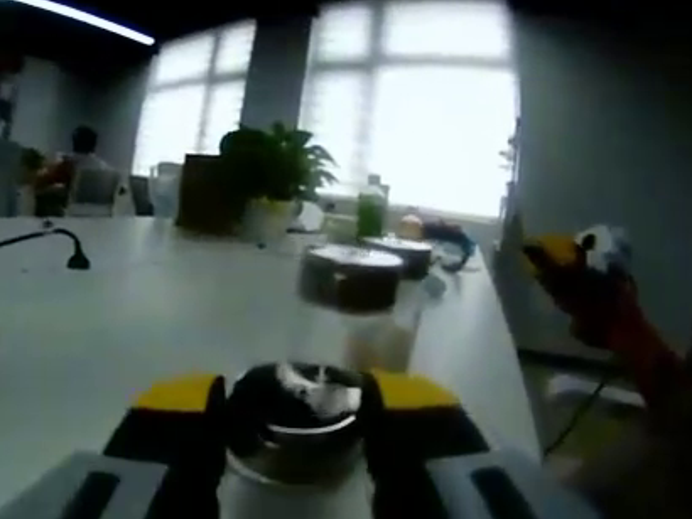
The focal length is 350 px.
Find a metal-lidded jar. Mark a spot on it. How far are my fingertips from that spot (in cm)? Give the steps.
Where the fingertips would meet: at (289, 357), depth ≈ 12.4 cm
Metal-lidded jar: at (348, 283), depth ≈ 16.3 cm
Forward = object depth - fingertip depth = 16.3 - 12.4 = 3.9 cm
Right of the fingertips ≈ 2.7 cm
Down from the fingertips ≈ -2.1 cm
Distance = √(forward² + right² + down²) = √(3.9² + 2.7² + (-2.1)²) = 5.2 cm
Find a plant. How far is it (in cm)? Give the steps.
Pixel: (274, 165)
Edges: (223, 160), (333, 160)
Size in pixels = 333 - 223 = 110 px
Actual size ≈ 34.9 cm
Depth = focal length · actual size / size in pixels = 350 · 34.9 / 110 = 111.0 cm
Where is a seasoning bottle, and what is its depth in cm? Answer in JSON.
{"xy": [292, 411], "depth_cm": 9.4}
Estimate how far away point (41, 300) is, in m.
0.32
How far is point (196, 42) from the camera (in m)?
3.66
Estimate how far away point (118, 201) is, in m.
2.50
